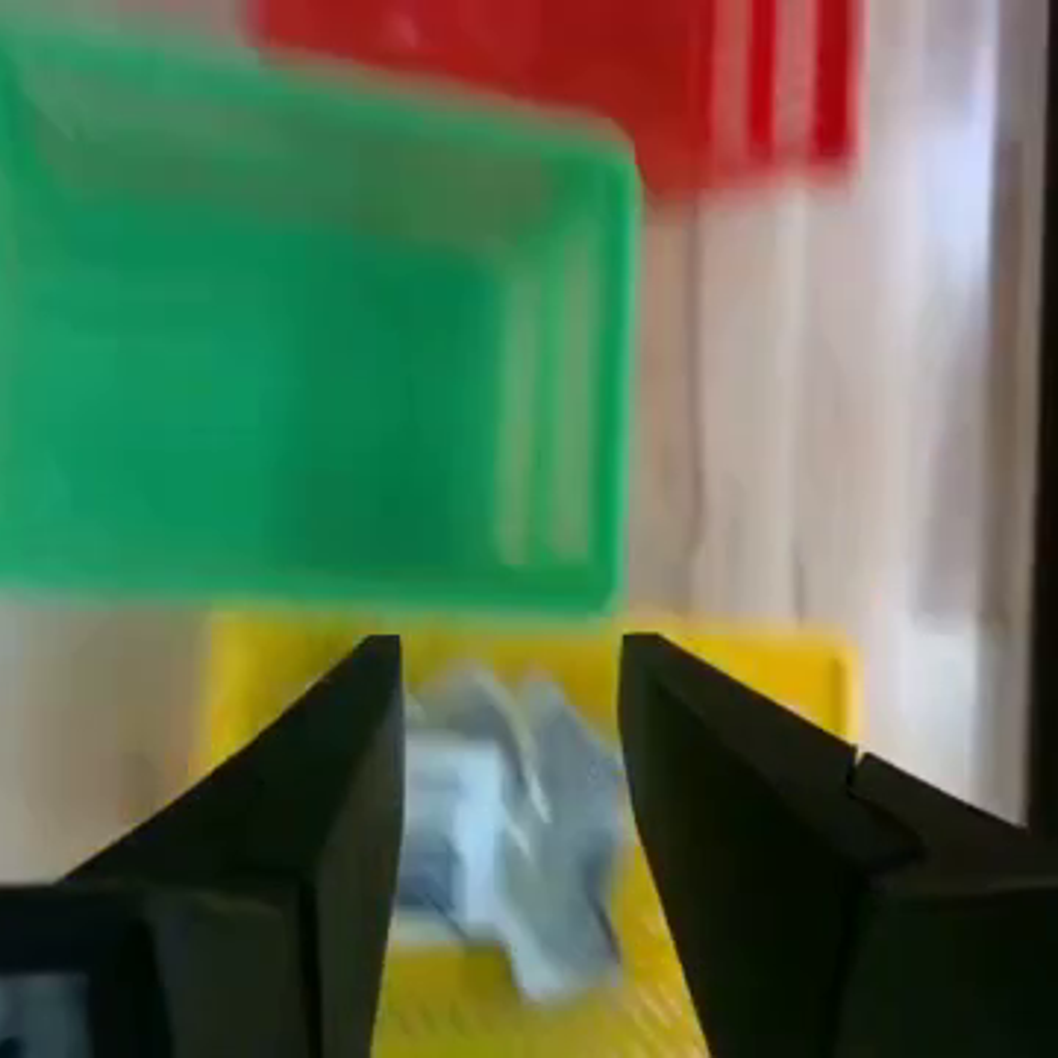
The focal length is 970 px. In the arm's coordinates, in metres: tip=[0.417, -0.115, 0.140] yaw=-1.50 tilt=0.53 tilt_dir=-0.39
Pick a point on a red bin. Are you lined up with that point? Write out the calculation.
Red bin: pixel (718, 77)
Going straight down, the gripper lands at: (337, 659)
Error right in the picture ≈ 0.105 m
Error up in the picture ≈ 0.167 m
Picture right, in the arm's axes = (cos(yaw), sin(yaw)) = (cos(-1.50), sin(-1.50)) = (0.071, -0.997)
Picture up, in the arm's axes = (-sin(yaw), cos(yaw)) = (0.997, 0.071)
Move = error right × picture right + error up × picture up = 0.105 × (0.071, -0.997) + 0.167 × (0.997, 0.071) = (0.174, -0.093) m
New position = tip + move = (0.417, -0.115) + (0.174, -0.093) = (0.591, -0.208) m
Distance to move = √(0.174² + (-0.093)²) = 0.197 m
Lined up (within 0.02 m)? 0.197 ≥ 0.02, so no
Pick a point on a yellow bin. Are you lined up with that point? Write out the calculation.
Yellow bin: pixel (456, 1012)
Going straight down, the gripper lands at: (337, 659)
Error right in the picture ≈ 0.033 m
Error up in the picture ≈ -0.094 m
Picture right, in the arm's axes = (cos(yaw), sin(yaw)) = (cos(-1.50), sin(-1.50)) = (0.071, -0.997)
Picture up, in the arm's axes = (-sin(yaw), cos(yaw)) = (0.997, 0.071)
Move = error right × picture right + error up × picture up = 0.033 × (0.071, -0.997) + (-0.094) × (0.997, 0.071) = (-0.091, -0.040) m
New position = tip + move = (0.417, -0.115) + (-0.091, -0.040) = (0.326, -0.155) m
Distance to move = √((-0.091)² + (-0.040)²) = 0.099 m
Lined up (within 0.02 m)? 0.099 ≥ 0.02, so no
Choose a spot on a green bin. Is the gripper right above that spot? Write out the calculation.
Green bin: pixel (254, 336)
Going straight down, the gripper lands at: (337, 659)
Error right in the picture ≈ -0.024 m
Error up in the picture ≈ 0.083 m
Picture right, in the arm's axes = (cos(yaw), sin(yaw)) = (cos(-1.50), sin(-1.50)) = (0.071, -0.997)
Picture up, in the arm's axes = (-sin(yaw), cos(yaw)) = (0.997, 0.071)
Move = error right × picture right + error up × picture up = -0.024 × (0.071, -0.997) + 0.083 × (0.997, 0.071) = (0.081, 0.030) m
New position = tip + move = (0.417, -0.115) + (0.081, 0.030) = (0.498, -0.085) m
Distance to move = √(0.081² + 0.030²) = 0.086 m
Lined up (within 0.02 m)? 0.086 ≥ 0.02, so no
